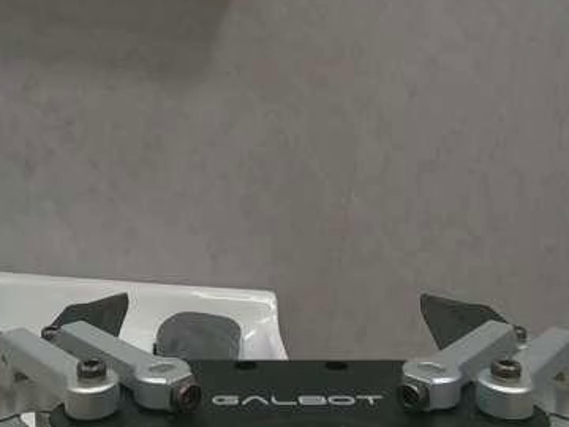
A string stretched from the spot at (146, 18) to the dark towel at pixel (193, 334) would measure 0.347 m.
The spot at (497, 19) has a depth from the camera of 0.729 m.
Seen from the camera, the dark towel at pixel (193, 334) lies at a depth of 0.649 m.
